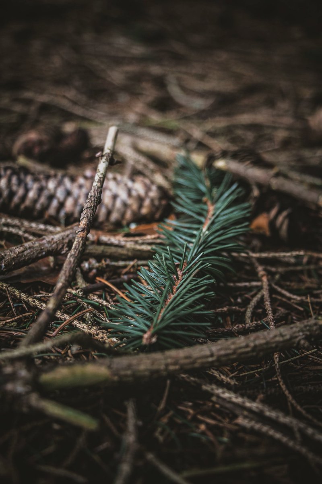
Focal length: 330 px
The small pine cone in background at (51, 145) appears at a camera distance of 9.4 in.
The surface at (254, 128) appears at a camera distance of 12.8 in.
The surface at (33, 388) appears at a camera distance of 3.6 in.
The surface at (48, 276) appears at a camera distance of 6.1 in.
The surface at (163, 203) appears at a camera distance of 7.7 in.
